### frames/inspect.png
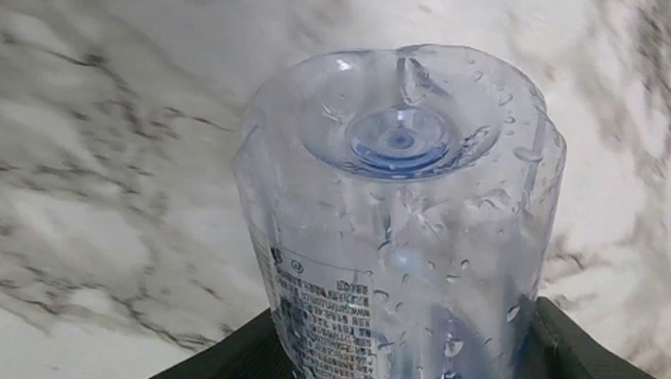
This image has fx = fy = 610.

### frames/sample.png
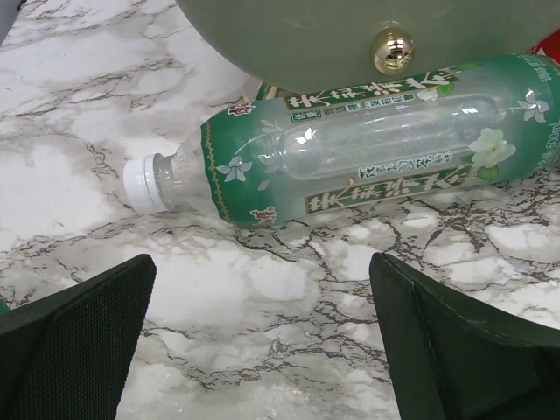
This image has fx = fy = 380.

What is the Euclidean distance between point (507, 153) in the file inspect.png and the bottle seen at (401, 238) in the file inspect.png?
2.6cm
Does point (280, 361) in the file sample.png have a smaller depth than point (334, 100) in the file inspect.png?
no
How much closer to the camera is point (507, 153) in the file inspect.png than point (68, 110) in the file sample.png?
17.8cm
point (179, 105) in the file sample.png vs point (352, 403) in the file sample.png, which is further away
point (179, 105) in the file sample.png
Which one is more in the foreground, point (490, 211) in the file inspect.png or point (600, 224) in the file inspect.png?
point (490, 211) in the file inspect.png
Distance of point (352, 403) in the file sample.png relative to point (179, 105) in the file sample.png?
22.3cm
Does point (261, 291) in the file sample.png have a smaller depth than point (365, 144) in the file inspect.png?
no
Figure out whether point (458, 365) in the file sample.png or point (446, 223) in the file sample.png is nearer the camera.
point (458, 365) in the file sample.png
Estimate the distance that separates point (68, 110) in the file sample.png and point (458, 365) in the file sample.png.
30.5cm
